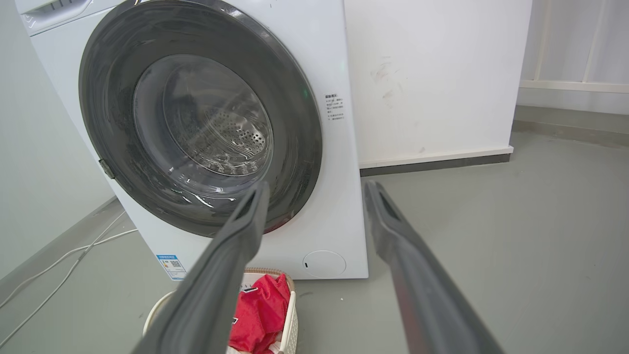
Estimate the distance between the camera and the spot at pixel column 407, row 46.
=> The depth of the spot at pixel column 407, row 46 is 90.2 cm.
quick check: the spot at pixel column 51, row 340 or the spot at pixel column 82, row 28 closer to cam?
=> For the spot at pixel column 51, row 340 versus the spot at pixel column 82, row 28, closer to the camera is the spot at pixel column 82, row 28.
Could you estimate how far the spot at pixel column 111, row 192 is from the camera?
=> The spot at pixel column 111, row 192 sits 131.1 cm from the camera.
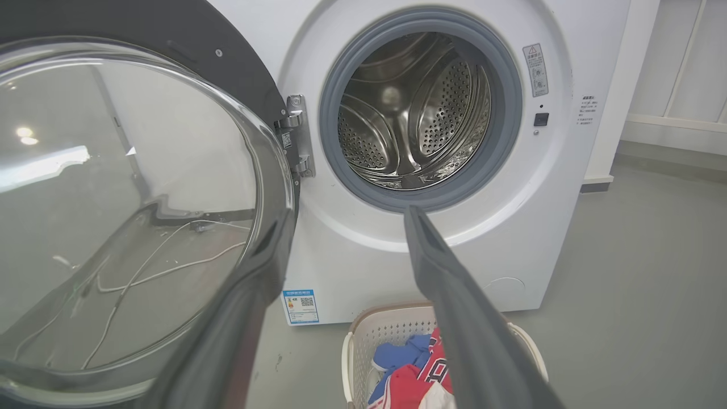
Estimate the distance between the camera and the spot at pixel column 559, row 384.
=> The depth of the spot at pixel column 559, row 384 is 52.1 cm.
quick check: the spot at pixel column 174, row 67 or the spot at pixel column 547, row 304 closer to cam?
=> For the spot at pixel column 174, row 67 versus the spot at pixel column 547, row 304, closer to the camera is the spot at pixel column 174, row 67.
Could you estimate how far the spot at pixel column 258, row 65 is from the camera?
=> The spot at pixel column 258, row 65 sits 35.3 cm from the camera.
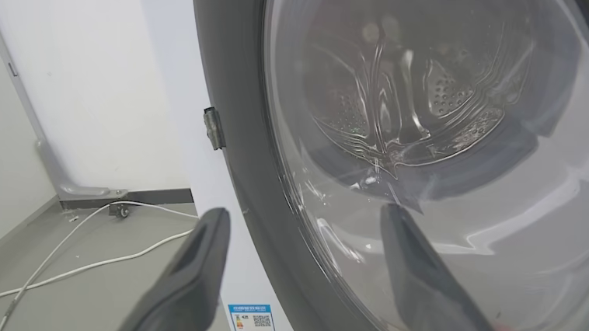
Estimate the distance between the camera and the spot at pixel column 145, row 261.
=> The depth of the spot at pixel column 145, row 261 is 99.6 cm.
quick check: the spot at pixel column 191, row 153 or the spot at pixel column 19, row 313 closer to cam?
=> For the spot at pixel column 191, row 153 versus the spot at pixel column 19, row 313, closer to the camera is the spot at pixel column 191, row 153.
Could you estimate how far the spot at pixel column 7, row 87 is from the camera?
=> The spot at pixel column 7, row 87 sits 110.0 cm from the camera.
